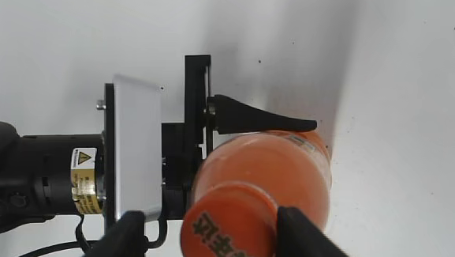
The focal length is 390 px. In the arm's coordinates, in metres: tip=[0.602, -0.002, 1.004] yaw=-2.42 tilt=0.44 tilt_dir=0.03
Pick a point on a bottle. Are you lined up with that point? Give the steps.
Bottle: pixel (259, 172)
Going straight down, the gripper lands at: (211, 238)
Error right in the picture ≈ 0.008 m
Error up in the picture ≈ 0.015 m
Picture right, in the arm's axes = (cos(yaw), sin(yaw)) = (cos(-2.42), sin(-2.42)) = (-0.751, -0.661)
Picture up, in the arm's axes = (-sin(yaw), cos(yaw)) = (0.661, -0.751)
Move = error right × picture right + error up × picture up = 0.008 × (-0.751, -0.661) + 0.015 × (0.661, -0.751) = (0.004, -0.017) m
New position = tip + move = (0.602, -0.002) + (0.004, -0.017) = (0.606, -0.019) m
Distance to move = √(0.004² + (-0.017)²) = 0.017 m
Lined up (within 0.02 m)? 0.017 < 0.02, so yes
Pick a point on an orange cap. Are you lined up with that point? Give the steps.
Orange cap: pixel (229, 226)
Going straight down, the gripper lands at: (211, 238)
Error right in the picture ≈ 0.008 m
Error up in the picture ≈ 0.006 m
Picture right, in the arm's axes = (cos(yaw), sin(yaw)) = (cos(-2.42), sin(-2.42)) = (-0.751, -0.661)
Picture up, in the arm's axes = (-sin(yaw), cos(yaw)) = (0.661, -0.751)
Move = error right × picture right + error up × picture up = 0.008 × (-0.751, -0.661) + 0.006 × (0.661, -0.751) = (-0.002, -0.010) m
New position = tip + move = (0.602, -0.002) + (-0.002, -0.010) = (0.600, -0.012) m
Distance to move = √((-0.002)² + (-0.010)²) = 0.010 m
Lined up (within 0.02 m)? 0.010 < 0.02, so yes
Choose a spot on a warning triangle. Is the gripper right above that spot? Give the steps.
Warning triangle: pixel (83, 156)
Going straight down, the gripper lands at: (211, 238)
Error right in the picture ≈ -0.116 m
Error up in the picture ≈ 0.007 m
Picture right, in the arm's axes = (cos(yaw), sin(yaw)) = (cos(-2.42), sin(-2.42)) = (-0.751, -0.661)
Picture up, in the arm's axes = (-sin(yaw), cos(yaw)) = (0.661, -0.751)
Move = error right × picture right + error up × picture up = -0.116 × (-0.751, -0.661) + 0.007 × (0.661, -0.751) = (0.092, 0.071) m
New position = tip + move = (0.602, -0.002) + (0.092, 0.071) = (0.694, 0.069) m
Distance to move = √(0.092² + 0.071²) = 0.116 m
Lined up (within 0.02 m)? 0.116 ≥ 0.02, so no
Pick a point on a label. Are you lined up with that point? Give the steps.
Label: pixel (83, 194)
Going straight down, the gripper lands at: (211, 238)
Error right in the picture ≈ -0.115 m
Error up in the picture ≈ -0.016 m (measured in the arm's xy plane; from this camera angle, the point appears above the landing spot)
Picture right, in the arm's axes = (cos(yaw), sin(yaw)) = (cos(-2.42), sin(-2.42)) = (-0.751, -0.661)
Picture up, in the arm's axes = (-sin(yaw), cos(yaw)) = (0.661, -0.751)
Move = error right × picture right + error up × picture up = -0.115 × (-0.751, -0.661) + (-0.016) × (0.661, -0.751) = (0.076, 0.088) m
New position = tip + move = (0.602, -0.002) + (0.076, 0.088) = (0.678, 0.086) m
Distance to move = √(0.076² + 0.088²) = 0.116 m
Lined up (within 0.02 m)? 0.116 ≥ 0.02, so no
